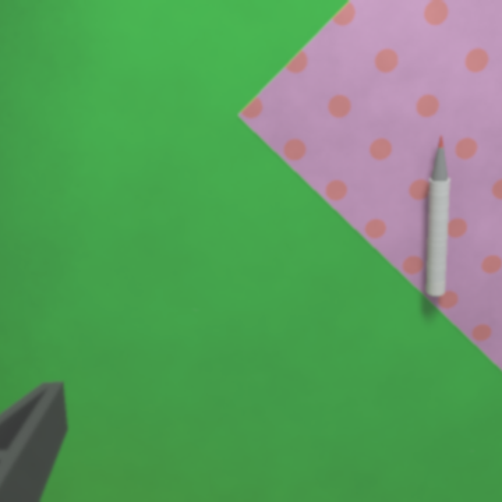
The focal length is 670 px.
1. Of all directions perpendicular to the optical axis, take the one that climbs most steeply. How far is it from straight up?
about 66 degrees
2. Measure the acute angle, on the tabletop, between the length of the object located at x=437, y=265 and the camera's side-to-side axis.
about 85 degrees
